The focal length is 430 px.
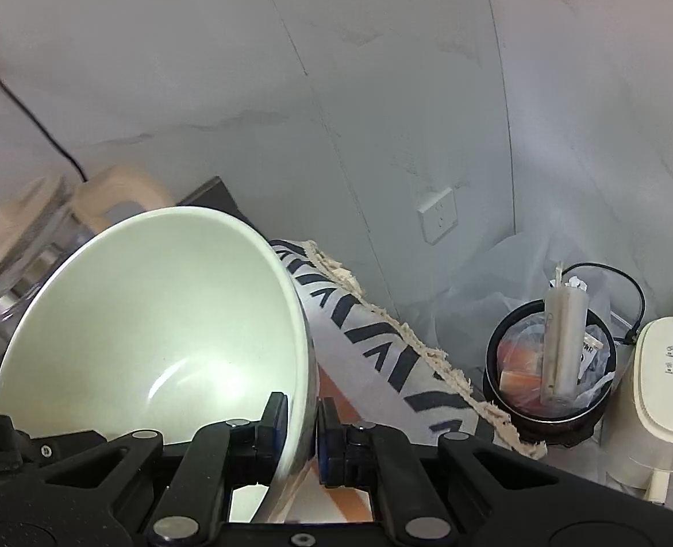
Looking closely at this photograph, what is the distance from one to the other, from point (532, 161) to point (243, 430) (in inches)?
34.54

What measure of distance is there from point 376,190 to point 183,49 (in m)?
0.376

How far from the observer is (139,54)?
1.254 ft

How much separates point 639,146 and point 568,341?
1.134ft

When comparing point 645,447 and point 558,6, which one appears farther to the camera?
point 558,6

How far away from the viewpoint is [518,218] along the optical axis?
0.949 metres

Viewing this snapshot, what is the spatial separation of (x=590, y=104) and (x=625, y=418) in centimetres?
49.8

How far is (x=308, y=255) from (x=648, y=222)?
628 mm

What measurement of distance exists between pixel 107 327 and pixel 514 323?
0.686 meters

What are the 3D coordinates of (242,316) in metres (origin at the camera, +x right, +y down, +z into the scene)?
(-0.037, 0.017, 0.166)

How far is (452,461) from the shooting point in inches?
3.06

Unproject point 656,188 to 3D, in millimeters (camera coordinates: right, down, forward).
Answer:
(545, -153, 564)

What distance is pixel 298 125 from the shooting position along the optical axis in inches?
21.37

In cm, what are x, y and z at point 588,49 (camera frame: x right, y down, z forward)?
(40.2, -35.6, 51.8)

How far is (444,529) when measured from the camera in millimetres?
54

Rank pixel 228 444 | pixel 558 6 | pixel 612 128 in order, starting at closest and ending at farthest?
pixel 228 444 → pixel 558 6 → pixel 612 128

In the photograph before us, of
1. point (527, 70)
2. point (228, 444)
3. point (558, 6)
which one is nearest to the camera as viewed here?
point (228, 444)

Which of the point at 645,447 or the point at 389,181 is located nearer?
the point at 645,447

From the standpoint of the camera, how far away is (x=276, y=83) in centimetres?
49.5

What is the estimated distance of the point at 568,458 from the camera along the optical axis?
0.592m

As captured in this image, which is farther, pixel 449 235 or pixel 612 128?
pixel 449 235

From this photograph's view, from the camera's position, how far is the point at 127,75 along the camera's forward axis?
0.386 metres

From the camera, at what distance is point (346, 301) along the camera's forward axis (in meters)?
0.366
